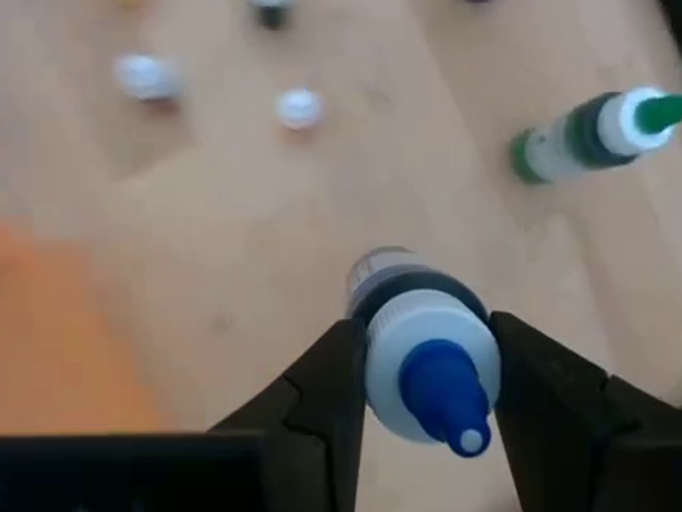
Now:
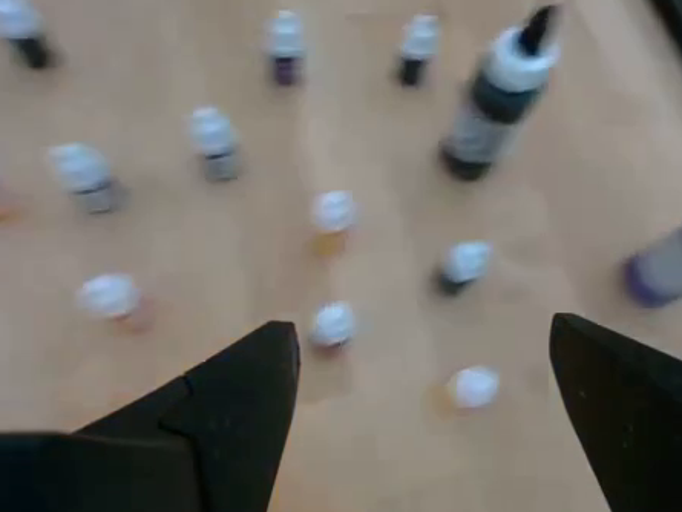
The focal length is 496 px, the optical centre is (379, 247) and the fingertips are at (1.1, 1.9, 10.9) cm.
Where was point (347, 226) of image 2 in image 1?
out of view
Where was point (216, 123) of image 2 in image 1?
out of view
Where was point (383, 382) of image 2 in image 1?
[222, 124]
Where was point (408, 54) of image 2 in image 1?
out of view
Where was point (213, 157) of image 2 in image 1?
out of view
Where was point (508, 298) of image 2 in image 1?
[335, 19]
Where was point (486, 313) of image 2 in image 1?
[317, 40]
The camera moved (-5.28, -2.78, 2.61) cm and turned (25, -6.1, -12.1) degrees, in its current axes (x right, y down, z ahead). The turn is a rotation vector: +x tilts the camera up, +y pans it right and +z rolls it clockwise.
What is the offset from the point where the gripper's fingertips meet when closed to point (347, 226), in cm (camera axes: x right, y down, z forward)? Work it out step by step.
In image 1: out of view, so can't triangulate
Depth ≈ 27.2 cm
Right of the camera = (x - centre x) · depth / focal length = (347 - 379) · 27.2 / 496 = -1.8 cm
Down from the camera = (y - centre y) · depth / focal length = (226 - 247) · 27.2 / 496 = -1.2 cm
Offset = (right, down, depth) - fingertips = (-1.8, -1.2, 27.2) - (1.1, 1.9, 10.9) = (-2.9, -3.1, 16.3) cm
Would the fingertips close on that exact spot? no
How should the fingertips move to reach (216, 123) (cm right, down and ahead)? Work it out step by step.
In image 1: out of view, so can't triangulate
Depth ≈ 25.7 cm
Right of the camera = (x - centre x) · depth / focal length = (216 - 379) · 25.7 / 496 = -8.4 cm
Down from the camera = (y - centre y) · depth / focal length = (123 - 247) · 25.7 / 496 = -6.4 cm
Offset = (right, down, depth) - fingertips = (-8.4, -6.4, 25.7) - (1.1, 1.9, 10.9) = (-9.5, -8.3, 14.8) cm
Would the fingertips close on that exact spot? no
